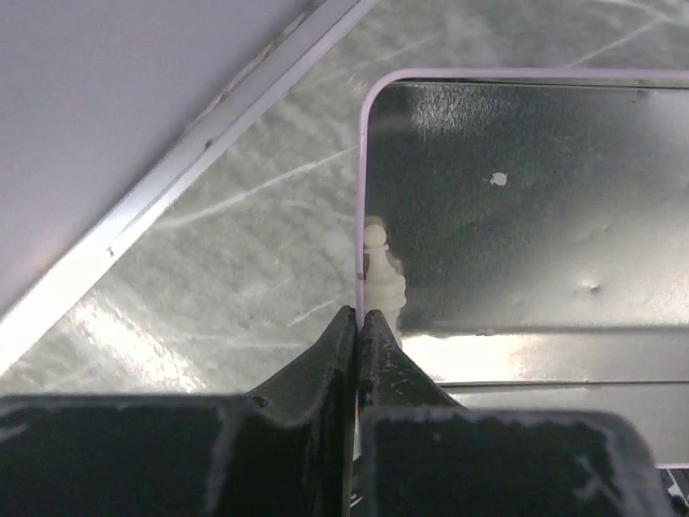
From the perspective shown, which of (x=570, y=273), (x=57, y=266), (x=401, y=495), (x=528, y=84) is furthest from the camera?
(x=57, y=266)

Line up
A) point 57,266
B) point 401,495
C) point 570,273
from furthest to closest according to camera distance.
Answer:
point 57,266, point 570,273, point 401,495

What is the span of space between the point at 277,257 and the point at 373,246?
0.367 feet

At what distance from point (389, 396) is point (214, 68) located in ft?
0.749

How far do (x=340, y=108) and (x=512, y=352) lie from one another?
16.0 cm

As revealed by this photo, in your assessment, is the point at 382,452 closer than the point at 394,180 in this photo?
Yes

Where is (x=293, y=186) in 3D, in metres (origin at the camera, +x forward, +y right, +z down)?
(0.263, -0.028, -0.040)

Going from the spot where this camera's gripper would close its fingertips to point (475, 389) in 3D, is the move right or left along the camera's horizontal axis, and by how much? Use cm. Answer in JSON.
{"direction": "right", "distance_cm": 4.6}

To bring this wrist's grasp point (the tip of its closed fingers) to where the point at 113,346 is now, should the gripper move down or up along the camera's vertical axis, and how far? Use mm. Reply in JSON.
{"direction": "down", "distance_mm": 30}

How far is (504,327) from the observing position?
17.7 centimetres

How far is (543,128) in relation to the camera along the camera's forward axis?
15.5 centimetres

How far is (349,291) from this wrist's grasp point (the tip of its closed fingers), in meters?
0.124

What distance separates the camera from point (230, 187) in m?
0.260

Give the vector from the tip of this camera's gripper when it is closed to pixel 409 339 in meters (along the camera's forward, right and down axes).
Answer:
(0.031, 0.019, 0.013)

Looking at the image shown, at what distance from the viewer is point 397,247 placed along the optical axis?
167 millimetres

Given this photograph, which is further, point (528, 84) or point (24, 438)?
point (528, 84)

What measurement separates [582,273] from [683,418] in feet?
0.218

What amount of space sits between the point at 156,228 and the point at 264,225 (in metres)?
0.057

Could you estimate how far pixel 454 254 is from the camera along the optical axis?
169 millimetres

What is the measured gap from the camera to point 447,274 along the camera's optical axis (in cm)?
17.2

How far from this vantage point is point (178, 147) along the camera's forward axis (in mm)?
257

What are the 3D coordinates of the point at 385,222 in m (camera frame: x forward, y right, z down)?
(0.164, 0.015, -0.013)

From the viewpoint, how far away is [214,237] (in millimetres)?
263

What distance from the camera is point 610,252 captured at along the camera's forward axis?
0.168 meters

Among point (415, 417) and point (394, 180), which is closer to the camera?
point (415, 417)

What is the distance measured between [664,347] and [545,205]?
7.9 centimetres

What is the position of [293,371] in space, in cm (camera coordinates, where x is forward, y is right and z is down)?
(9.4, -1.0, 2.3)
